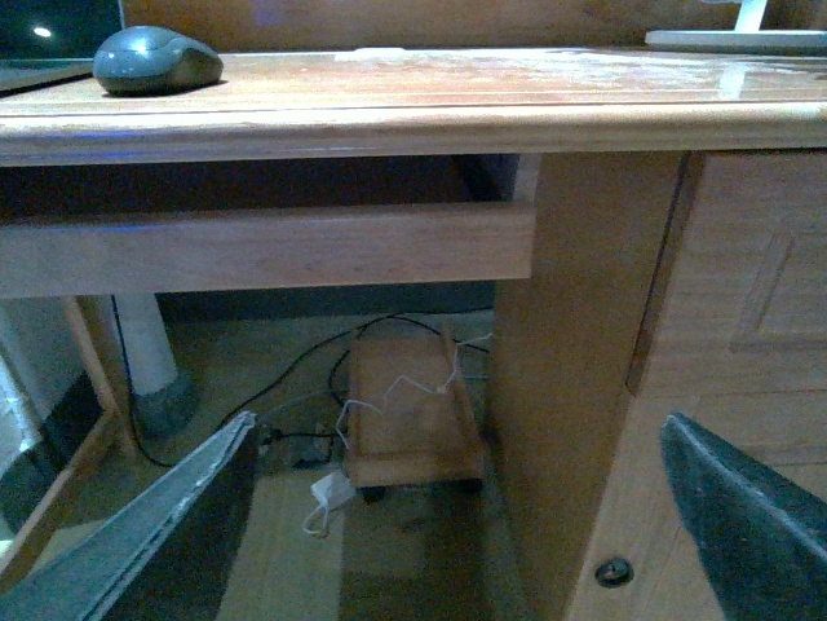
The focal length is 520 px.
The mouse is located 0.35 meters from the end effector's fingertips.
